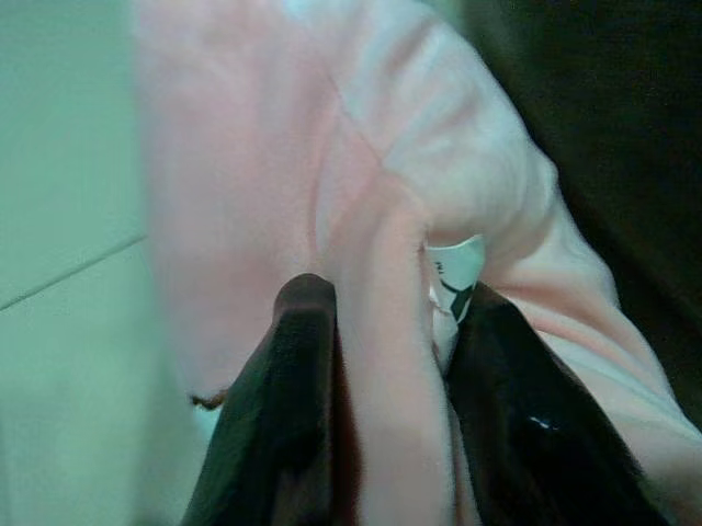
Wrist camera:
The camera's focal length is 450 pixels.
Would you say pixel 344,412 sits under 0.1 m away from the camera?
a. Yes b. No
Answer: a.
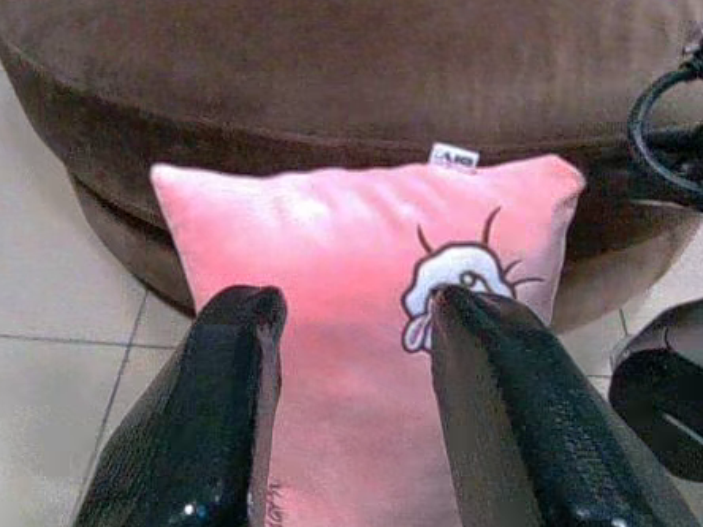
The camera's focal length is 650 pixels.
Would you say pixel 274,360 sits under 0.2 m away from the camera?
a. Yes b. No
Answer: a.
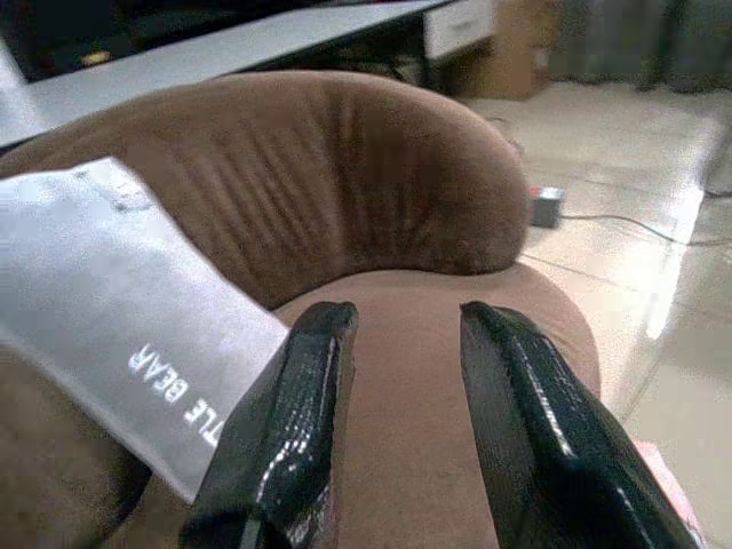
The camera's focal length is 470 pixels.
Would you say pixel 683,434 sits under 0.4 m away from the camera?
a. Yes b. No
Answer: b.
